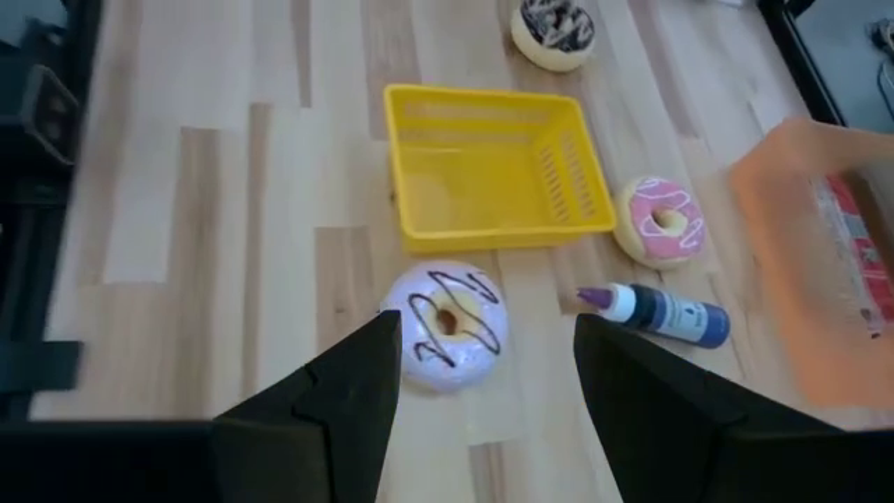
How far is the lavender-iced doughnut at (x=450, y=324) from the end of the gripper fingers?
0.190 m
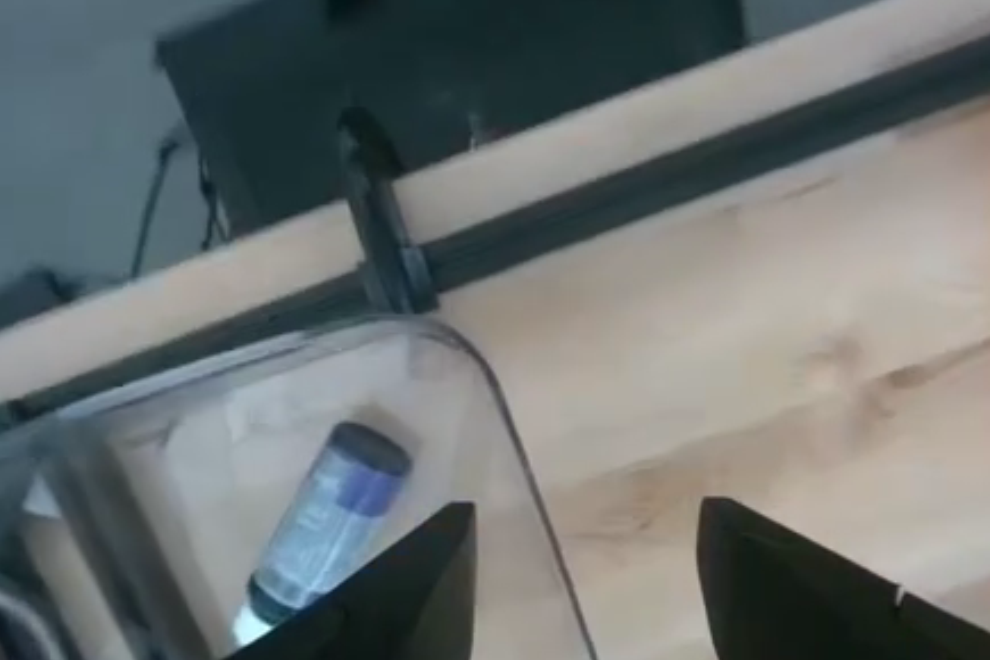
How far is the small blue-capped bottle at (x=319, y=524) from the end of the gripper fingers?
0.195 m
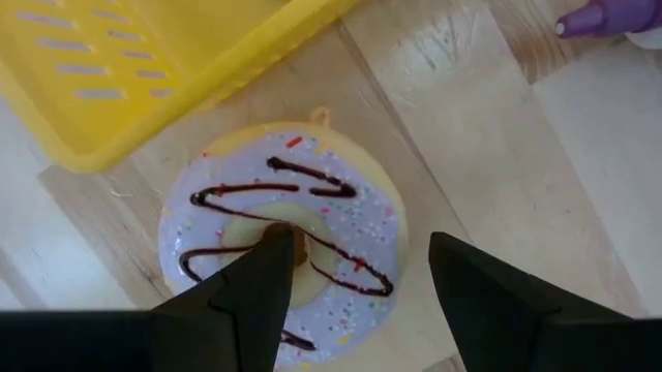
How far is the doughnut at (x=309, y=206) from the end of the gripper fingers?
0.024 m
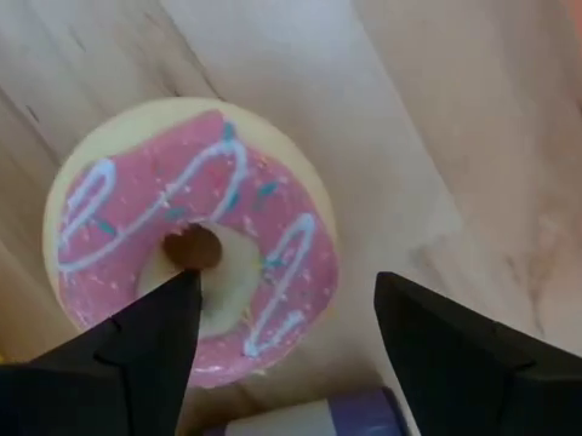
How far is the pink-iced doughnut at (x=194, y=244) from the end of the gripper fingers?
0.029 m
